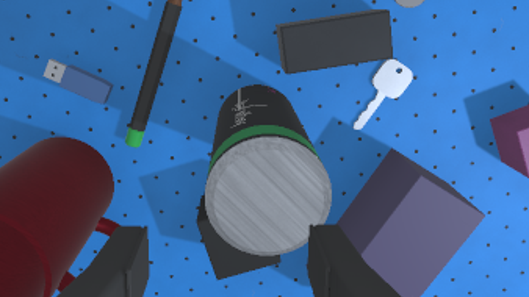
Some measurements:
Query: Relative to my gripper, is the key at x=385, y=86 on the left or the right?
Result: Right.
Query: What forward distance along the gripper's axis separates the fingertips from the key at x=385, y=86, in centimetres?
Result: Approximately 17.3 cm.
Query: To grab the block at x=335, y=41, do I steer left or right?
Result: Right.
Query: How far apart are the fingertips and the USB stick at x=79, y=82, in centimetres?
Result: Approximately 19.7 cm.
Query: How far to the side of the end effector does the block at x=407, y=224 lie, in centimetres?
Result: 10.7 cm right.
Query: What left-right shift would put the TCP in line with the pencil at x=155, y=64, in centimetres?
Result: 4.7 cm left.
